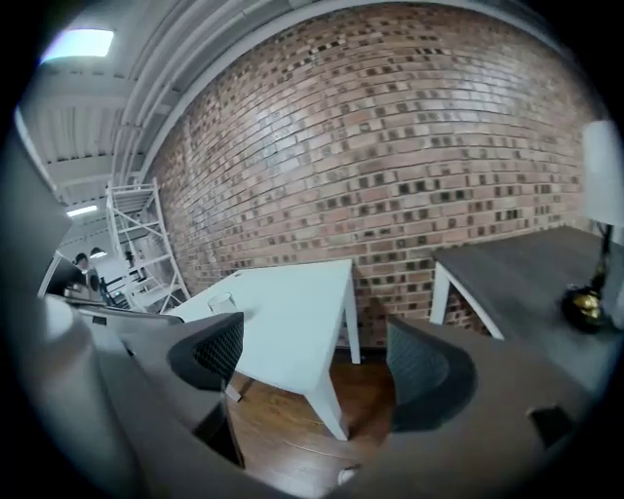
In camera coordinates, the white table located at (292, 302) has a depth of 46.6 cm.
The image puts the spot at (383, 277) at a depth of 69.0 cm.
From where the picture was taken, the spot at (345, 172) is about 61.1 cm away.
The real-world distance between the white table located at (292, 302) and the spot at (313, 343) is approximately 19.6 cm.
The z-distance from the camera to the spot at (256, 167) is 74.3 cm.
The range from the camera to the spot at (356, 325) is 74.7 cm.
The spot at (313, 343) appears at a camera distance of 28.6 cm.
The real-world distance between the spot at (345, 172) and the spot at (256, 167) is approximately 49.7 cm.
